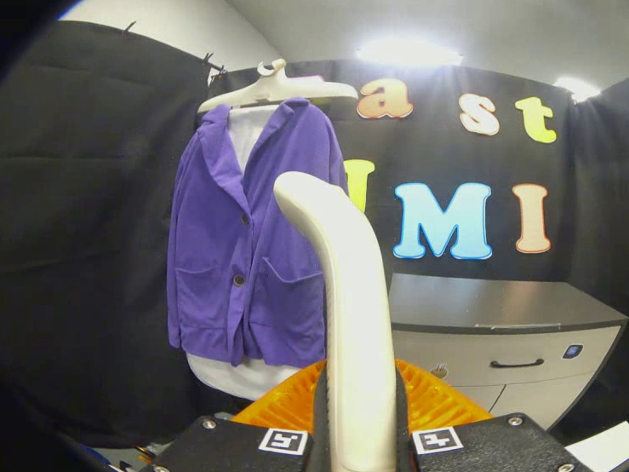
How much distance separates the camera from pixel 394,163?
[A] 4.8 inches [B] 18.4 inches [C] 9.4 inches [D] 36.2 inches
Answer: [D]
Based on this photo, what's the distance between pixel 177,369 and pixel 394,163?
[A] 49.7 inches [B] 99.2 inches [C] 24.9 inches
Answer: [A]
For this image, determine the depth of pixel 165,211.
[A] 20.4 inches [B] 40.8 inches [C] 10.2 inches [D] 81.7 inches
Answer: [B]
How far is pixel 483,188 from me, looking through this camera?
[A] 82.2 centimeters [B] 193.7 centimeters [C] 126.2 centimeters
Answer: [A]
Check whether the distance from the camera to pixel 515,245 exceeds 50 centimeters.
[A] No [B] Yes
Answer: [B]
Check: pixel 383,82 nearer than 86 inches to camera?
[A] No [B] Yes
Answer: [B]
